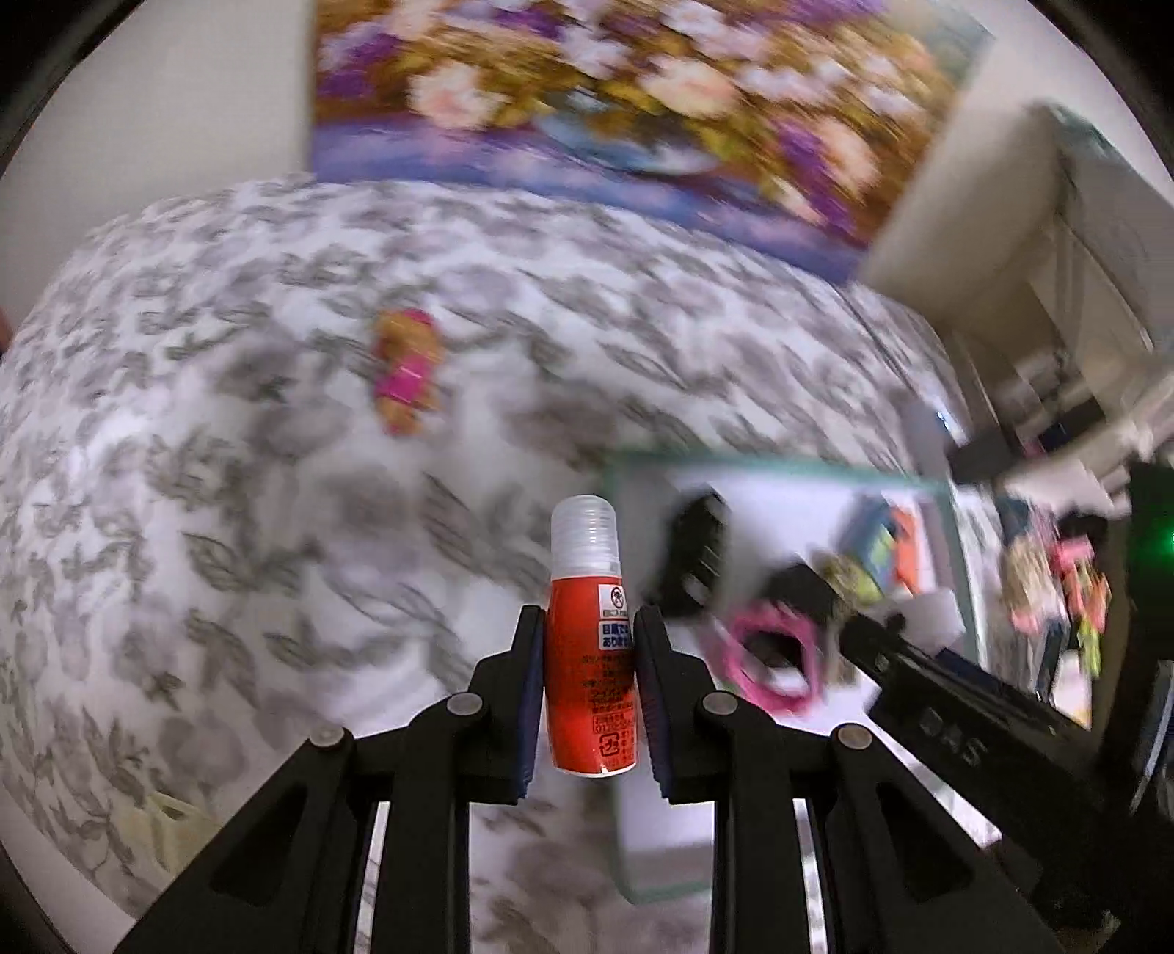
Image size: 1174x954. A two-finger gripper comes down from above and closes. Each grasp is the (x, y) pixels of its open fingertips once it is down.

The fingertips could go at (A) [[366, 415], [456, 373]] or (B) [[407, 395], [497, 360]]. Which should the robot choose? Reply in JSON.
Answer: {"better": "A", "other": "finger_hits_object"}

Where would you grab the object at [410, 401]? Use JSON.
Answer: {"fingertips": [[367, 387], [456, 376]]}

